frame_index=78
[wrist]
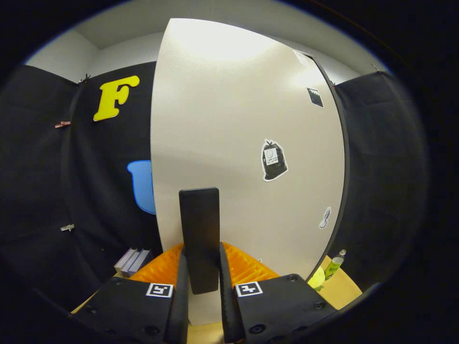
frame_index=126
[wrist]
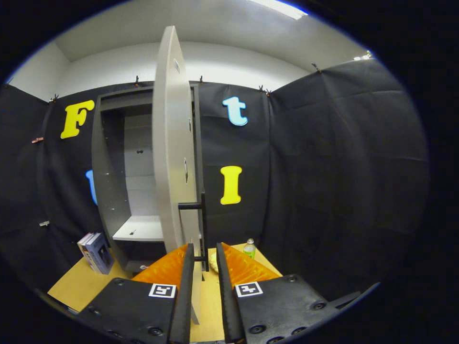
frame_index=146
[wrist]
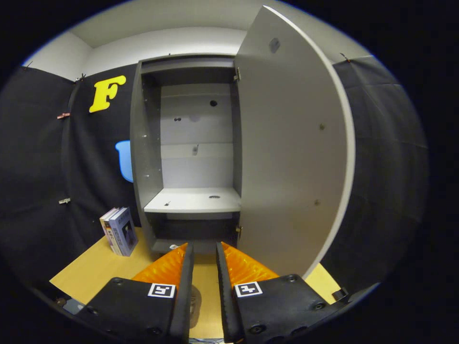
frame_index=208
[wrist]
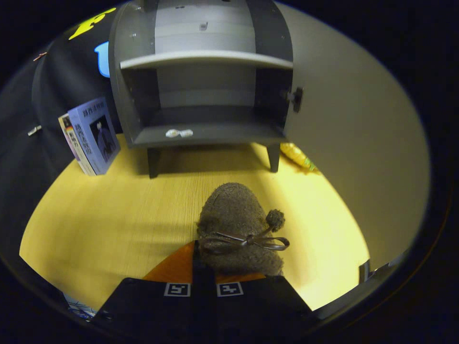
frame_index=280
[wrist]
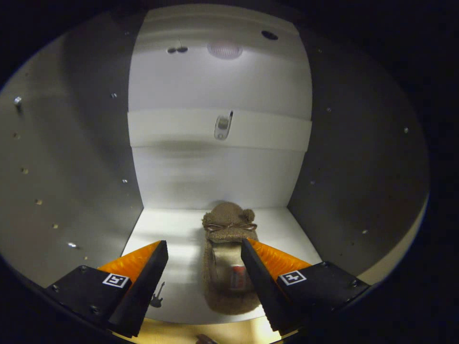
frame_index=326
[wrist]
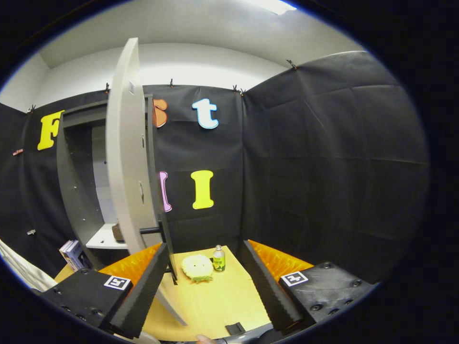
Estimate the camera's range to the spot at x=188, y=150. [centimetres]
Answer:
around 98.6cm
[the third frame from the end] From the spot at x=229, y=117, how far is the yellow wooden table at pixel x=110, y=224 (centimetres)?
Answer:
around 39.8cm
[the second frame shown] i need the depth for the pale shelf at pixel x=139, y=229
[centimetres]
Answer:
around 49.7cm
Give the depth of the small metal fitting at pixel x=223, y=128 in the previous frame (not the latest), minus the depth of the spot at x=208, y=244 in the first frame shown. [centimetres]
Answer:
13.9cm
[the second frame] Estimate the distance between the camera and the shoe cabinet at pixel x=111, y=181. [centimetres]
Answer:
around 47.3cm
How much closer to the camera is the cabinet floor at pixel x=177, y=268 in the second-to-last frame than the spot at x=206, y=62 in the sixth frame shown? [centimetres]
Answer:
85.4cm
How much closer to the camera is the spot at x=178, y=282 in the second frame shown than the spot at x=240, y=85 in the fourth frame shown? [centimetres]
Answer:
40.0cm
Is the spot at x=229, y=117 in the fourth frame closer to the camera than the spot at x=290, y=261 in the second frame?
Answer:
yep
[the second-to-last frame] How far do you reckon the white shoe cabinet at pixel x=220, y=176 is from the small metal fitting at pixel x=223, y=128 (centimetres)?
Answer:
around 10.6cm
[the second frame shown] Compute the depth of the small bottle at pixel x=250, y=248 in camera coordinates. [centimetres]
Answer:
around 64.2cm
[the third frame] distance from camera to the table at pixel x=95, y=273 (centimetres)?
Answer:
around 30.5cm
